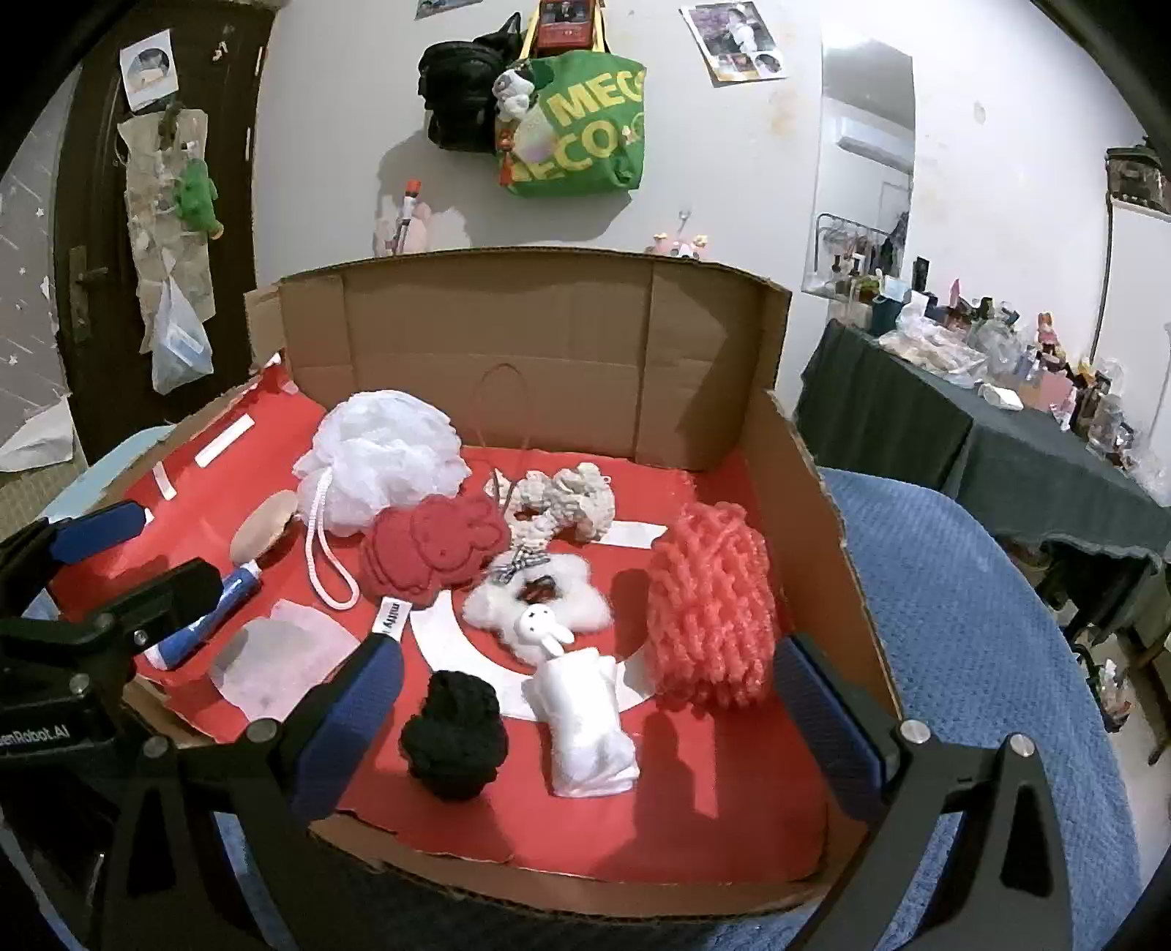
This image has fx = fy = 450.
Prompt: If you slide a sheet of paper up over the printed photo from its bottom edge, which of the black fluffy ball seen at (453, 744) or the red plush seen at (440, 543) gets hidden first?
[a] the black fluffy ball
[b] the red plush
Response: [a]

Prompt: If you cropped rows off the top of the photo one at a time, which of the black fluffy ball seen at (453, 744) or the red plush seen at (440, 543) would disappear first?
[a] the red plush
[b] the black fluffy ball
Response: [a]

